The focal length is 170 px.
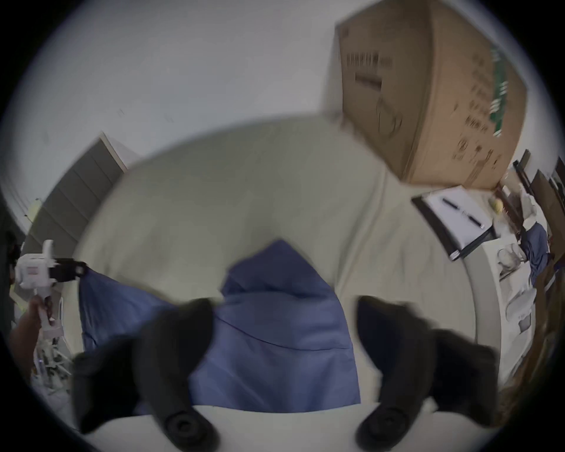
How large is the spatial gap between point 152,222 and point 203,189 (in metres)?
0.167

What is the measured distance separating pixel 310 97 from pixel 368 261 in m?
0.787

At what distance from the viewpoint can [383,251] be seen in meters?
0.239

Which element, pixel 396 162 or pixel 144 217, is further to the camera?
pixel 144 217

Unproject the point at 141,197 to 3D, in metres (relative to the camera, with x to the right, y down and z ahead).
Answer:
(-0.494, -0.102, 0.447)

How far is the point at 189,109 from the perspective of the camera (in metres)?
0.642

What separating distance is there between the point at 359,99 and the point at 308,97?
0.940 ft

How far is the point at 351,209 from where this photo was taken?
296mm

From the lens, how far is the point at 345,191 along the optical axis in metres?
0.327

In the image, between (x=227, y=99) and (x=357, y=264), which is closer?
(x=357, y=264)

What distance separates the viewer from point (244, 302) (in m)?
0.210

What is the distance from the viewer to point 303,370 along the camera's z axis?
0.152m

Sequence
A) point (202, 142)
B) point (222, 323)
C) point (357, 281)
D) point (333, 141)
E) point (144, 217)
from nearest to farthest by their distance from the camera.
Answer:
point (222, 323)
point (357, 281)
point (144, 217)
point (333, 141)
point (202, 142)

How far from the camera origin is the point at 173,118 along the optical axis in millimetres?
667

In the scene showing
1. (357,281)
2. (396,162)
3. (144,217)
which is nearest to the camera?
(357,281)

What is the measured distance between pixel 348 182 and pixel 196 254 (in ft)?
1.119

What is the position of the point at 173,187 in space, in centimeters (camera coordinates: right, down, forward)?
(-33.2, -11.8, 43.3)

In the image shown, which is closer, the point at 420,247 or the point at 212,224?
the point at 420,247

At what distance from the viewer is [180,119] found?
0.676 m

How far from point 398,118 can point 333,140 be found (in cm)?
22.1

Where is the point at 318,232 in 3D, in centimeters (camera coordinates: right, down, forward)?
(6.1, 1.1, 27.5)

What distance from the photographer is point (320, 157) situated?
0.411 metres

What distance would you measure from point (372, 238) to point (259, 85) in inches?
31.33
